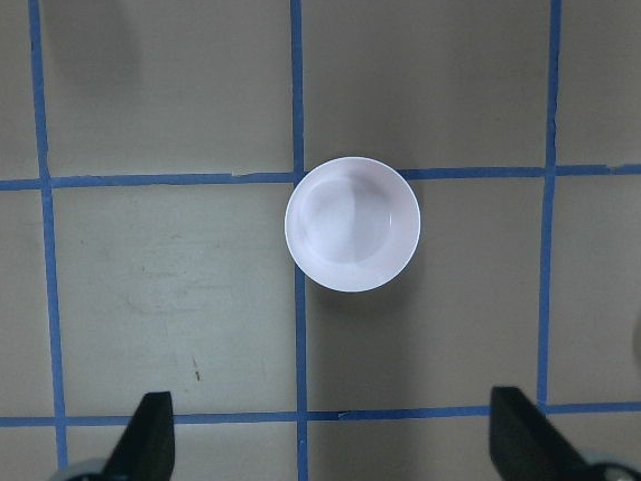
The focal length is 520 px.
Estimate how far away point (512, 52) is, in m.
0.482
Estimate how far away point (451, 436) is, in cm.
52.0
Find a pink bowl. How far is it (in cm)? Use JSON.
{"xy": [352, 223], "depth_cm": 49.5}
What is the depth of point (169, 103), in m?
0.484
